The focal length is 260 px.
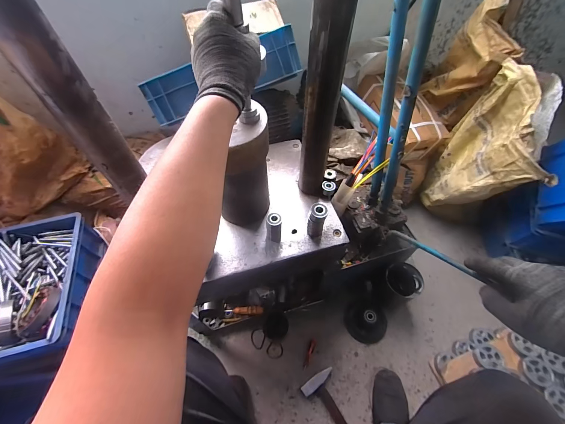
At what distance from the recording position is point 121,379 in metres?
0.184

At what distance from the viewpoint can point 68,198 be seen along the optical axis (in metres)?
0.983

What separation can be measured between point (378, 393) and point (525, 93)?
99.2 cm

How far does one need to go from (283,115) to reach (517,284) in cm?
78.1

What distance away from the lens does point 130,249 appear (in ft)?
0.701

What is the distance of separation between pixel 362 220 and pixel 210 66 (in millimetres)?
575

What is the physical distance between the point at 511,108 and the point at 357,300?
2.584ft

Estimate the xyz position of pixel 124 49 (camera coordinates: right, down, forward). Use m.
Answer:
(-0.528, -0.546, 0.869)

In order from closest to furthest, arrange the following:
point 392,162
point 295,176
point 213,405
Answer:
point 213,405
point 392,162
point 295,176

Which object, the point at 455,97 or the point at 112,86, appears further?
the point at 455,97

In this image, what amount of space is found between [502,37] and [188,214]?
1062 mm

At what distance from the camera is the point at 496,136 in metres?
0.844

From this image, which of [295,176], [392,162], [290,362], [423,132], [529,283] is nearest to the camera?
[529,283]

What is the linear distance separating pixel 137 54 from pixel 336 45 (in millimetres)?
816

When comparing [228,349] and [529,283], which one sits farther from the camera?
[228,349]

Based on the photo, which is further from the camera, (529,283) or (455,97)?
(455,97)

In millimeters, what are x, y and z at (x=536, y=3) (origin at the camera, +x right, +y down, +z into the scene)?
(1164, -953, 1187)

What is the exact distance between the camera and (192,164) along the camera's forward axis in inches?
10.54

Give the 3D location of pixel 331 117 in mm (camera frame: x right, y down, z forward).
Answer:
(98, -189, 519)

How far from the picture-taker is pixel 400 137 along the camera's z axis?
555mm

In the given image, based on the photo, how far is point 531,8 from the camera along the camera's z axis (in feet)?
3.932

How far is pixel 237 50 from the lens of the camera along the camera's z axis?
322 mm

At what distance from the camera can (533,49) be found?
4.659ft
